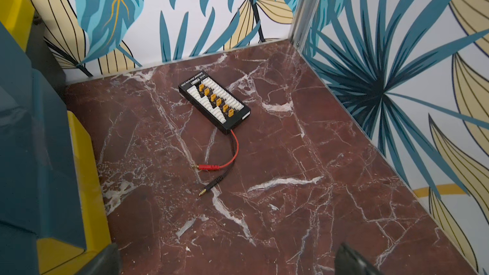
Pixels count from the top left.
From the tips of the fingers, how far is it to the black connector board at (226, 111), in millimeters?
The distance from the fingertips to the black connector board at (226, 111) is 331 millimeters.
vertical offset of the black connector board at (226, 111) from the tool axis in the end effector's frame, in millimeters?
In the gripper's frame, the vertical correction needed to align with the black connector board at (226, 111) is 67 millimeters down.
